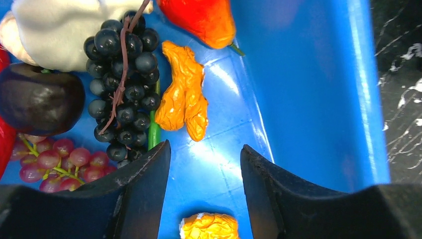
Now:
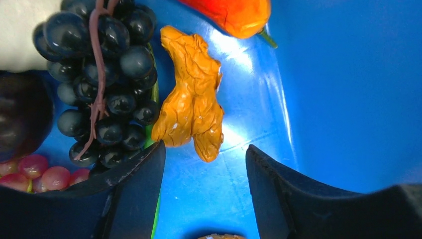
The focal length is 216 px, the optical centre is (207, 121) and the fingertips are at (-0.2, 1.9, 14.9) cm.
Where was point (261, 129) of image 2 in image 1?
[238, 118]
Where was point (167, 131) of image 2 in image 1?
[166, 114]
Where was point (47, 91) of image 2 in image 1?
[83, 86]
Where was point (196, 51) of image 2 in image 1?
[186, 57]
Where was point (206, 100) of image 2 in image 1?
[194, 93]
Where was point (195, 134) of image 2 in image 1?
[186, 119]
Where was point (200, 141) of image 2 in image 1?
[190, 123]
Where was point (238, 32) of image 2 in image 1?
[214, 43]
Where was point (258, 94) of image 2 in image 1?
[234, 91]
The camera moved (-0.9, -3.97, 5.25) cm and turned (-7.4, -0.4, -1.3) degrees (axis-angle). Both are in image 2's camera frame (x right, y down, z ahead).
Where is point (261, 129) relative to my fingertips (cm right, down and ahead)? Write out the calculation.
Same point in image 1: (238, 118)
Lens distortion: small
Without the rotation = (238, 118) rotated by (7.4, 0.4, 1.3) degrees = (240, 91)
Shift in y = 91 - 129 = -38 px
Pixels from centre = 91 - 121 = -30 px
Depth = (focal length · move down - pixels from centre · move ahead) / shift = (216 · (-3.97) - (-30) · 5.25) / (-38) = (-857.52 - (-157.5)) / (-38) = -700.02 / (-38) = 18.4 cm
Right of the camera = (x - centre x) · depth / focal length = (261 - 207) · 18.4 / 216 = 4.6 cm
Down from the camera = (y - centre y) · depth / focal length = (129 - 121) · 18.4 / 216 = 0.7 cm
From the fingertips = (right, down, depth) - fingertips = (4.6, 0.7, 18.4) - (-0.2, 1.9, 14.9) = (4.8, -1.2, 3.5) cm
Between the fingers? no
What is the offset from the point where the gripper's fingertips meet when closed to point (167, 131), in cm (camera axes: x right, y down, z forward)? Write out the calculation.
Same point in image 1: (166, 114)
Lens distortion: small
Without the rotation = (166, 114) rotated by (7.4, 0.4, 1.3) degrees = (168, 85)
Shift in y = 85 - 131 = -46 px
Pixels from centre = 85 - 121 = -36 px
Depth = (focal length · move down - pixels from centre · move ahead) / shift = (216 · (-3.97) - (-36) · 5.25) / (-46) = (-857.52 - (-189)) / (-46) = -668.52 / (-46) = 14.5 cm
Right of the camera = (x - centre x) · depth / focal length = (167 - 207) · 14.5 / 216 = -2.7 cm
Down from the camera = (y - centre y) · depth / focal length = (131 - 121) · 14.5 / 216 = 0.7 cm
From the fingertips = (right, down, depth) - fingertips = (-2.7, 0.7, 14.5) - (-0.2, 1.9, 14.9) = (-2.5, -1.2, -0.4) cm
Between the fingers? maybe
